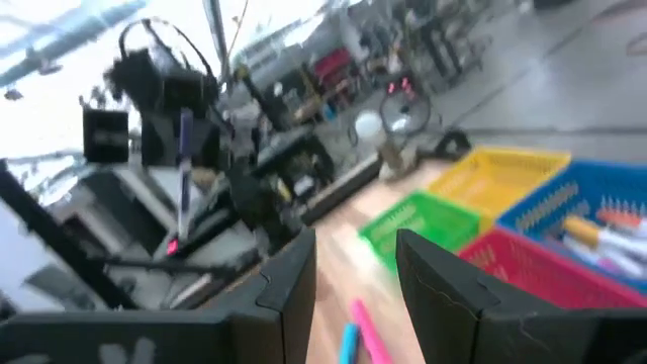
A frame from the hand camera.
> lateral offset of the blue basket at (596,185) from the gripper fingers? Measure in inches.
Roughly 10.3 in to the right.
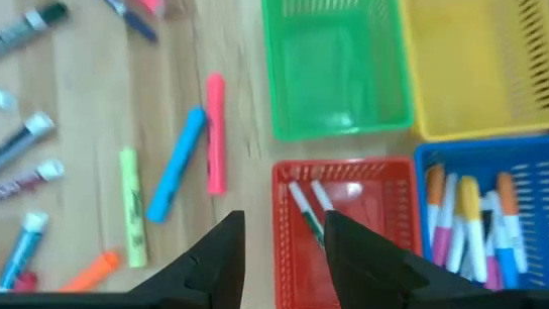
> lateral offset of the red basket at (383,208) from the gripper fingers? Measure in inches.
Roughly 4.4 in to the right.
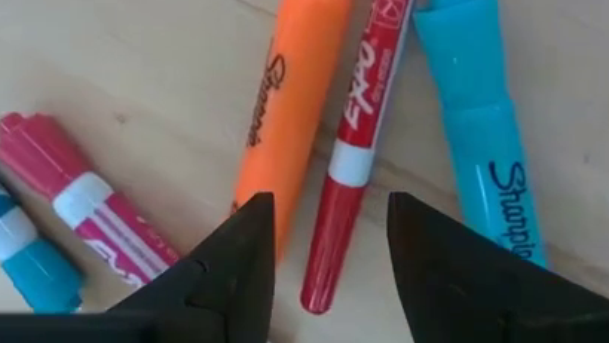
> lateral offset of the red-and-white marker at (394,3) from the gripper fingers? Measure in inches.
Roughly 0.6 in to the right.
